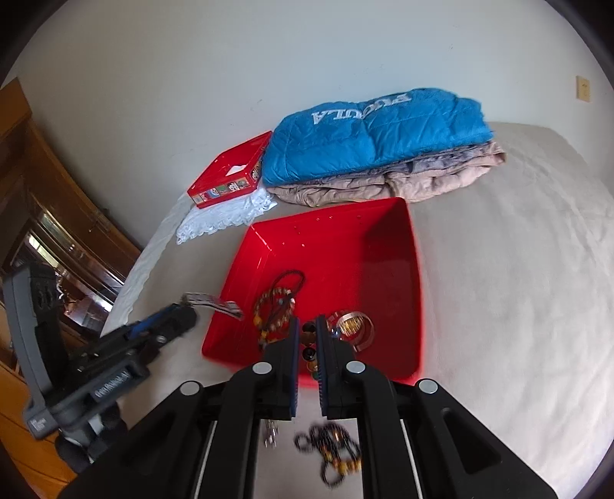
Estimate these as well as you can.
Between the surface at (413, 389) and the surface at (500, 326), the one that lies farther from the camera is the surface at (500, 326).
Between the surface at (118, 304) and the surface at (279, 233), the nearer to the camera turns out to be the surface at (279, 233).
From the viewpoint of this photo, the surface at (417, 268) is 22.0 centimetres away.
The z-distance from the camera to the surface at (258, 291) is 37.7 centimetres.
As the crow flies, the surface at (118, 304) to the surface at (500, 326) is 94.4 centimetres.
